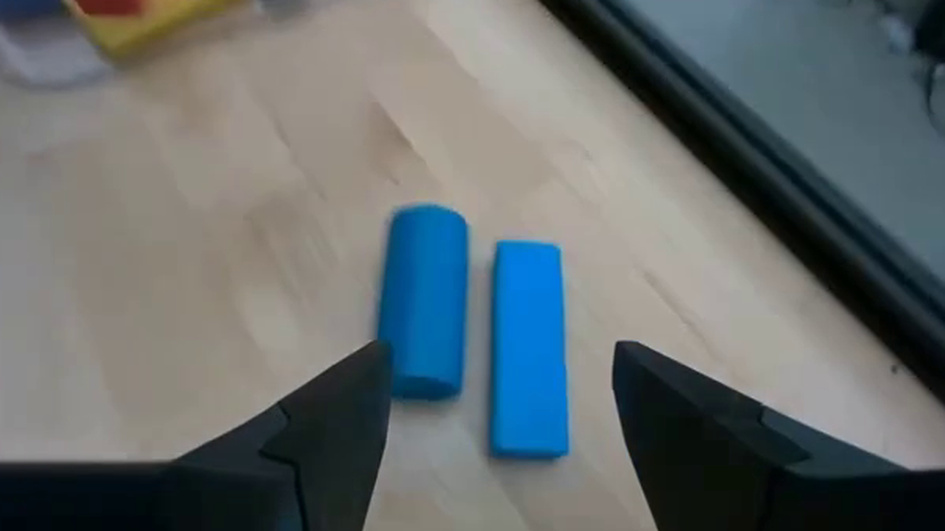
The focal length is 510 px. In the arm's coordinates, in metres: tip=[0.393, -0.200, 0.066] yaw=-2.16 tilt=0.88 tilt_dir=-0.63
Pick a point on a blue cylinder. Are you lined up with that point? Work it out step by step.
Blue cylinder: at (427, 321)
Going straight down, the gripper lands at: (480, 432)
Error right in the picture ≈ -0.018 m
Error up in the picture ≈ 0.027 m
Picture right, in the arm's axes = (cos(yaw), sin(yaw)) = (cos(-2.16), sin(-2.16)) = (-0.556, -0.831)
Picture up, in the arm's axes = (-sin(yaw), cos(yaw)) = (0.831, -0.556)
Move = error right × picture right + error up × picture up = -0.018 × (-0.556, -0.831) + 0.027 × (0.831, -0.556) = (0.032, 0.000) m
Goal = tip + move = (0.393, -0.200) + (0.032, 0.000) = (0.425, -0.200) m
Distance to move = √(0.032² + 0.000²) = 0.032 m
Lined up (within 0.02 m)? 0.032 ≥ 0.02, so no
